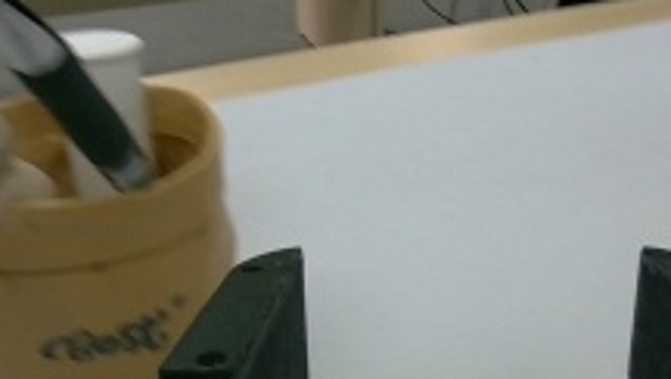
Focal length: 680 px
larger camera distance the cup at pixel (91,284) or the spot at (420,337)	the spot at (420,337)
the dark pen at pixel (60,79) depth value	6.2 inches
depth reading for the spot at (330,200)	12.3 inches
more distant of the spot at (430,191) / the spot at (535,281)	the spot at (430,191)
